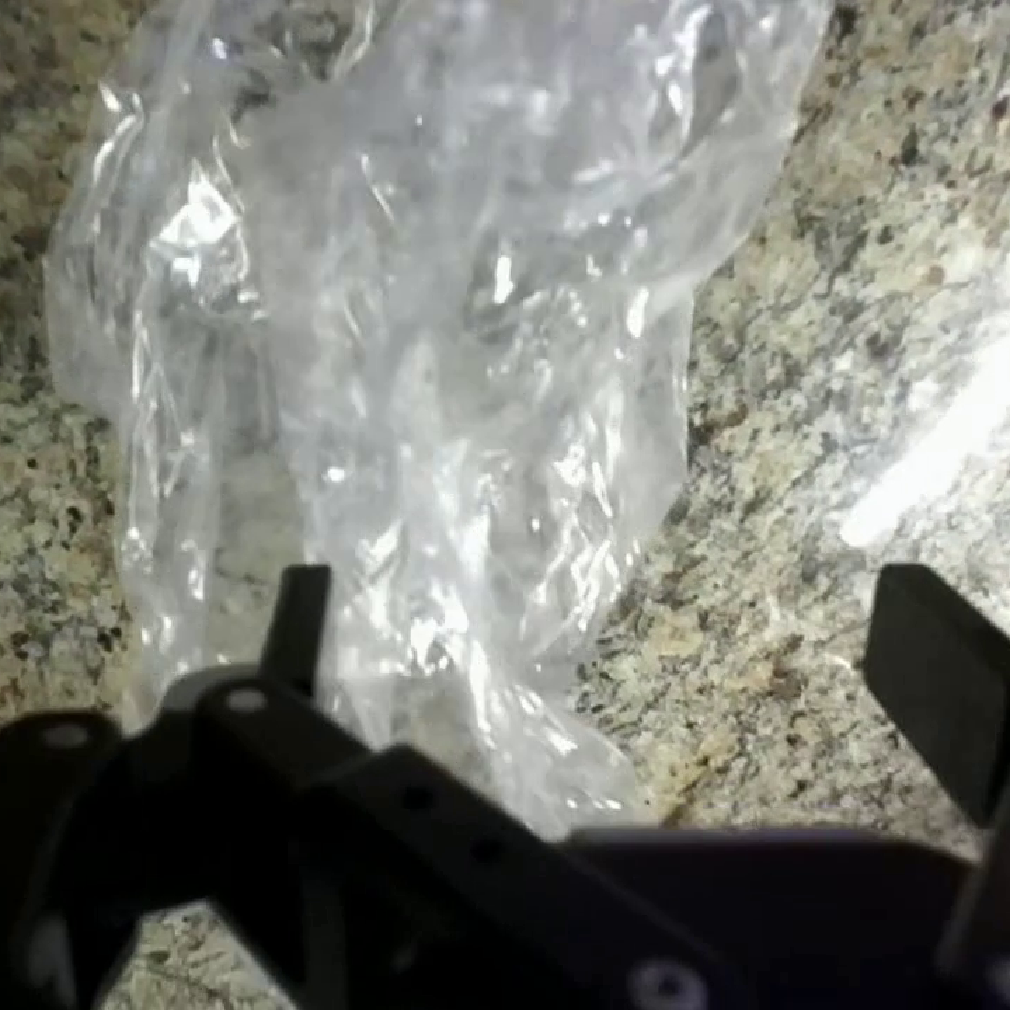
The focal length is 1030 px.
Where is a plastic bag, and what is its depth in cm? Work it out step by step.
Position in the image: (407, 208)
Endpoints: (48, 269), (682, 415)
Size in pixels = sqrt((682 - 48)^2 + (415 - 269)^2) = 651 px
True size ≈ 19.2 cm
Distance from the camera = focal length * true size / size in pixels = 1030 * 19.2 / 651 = 30.4 cm
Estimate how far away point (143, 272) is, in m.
0.28
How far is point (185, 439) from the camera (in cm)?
30.9
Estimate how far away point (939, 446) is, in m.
0.34
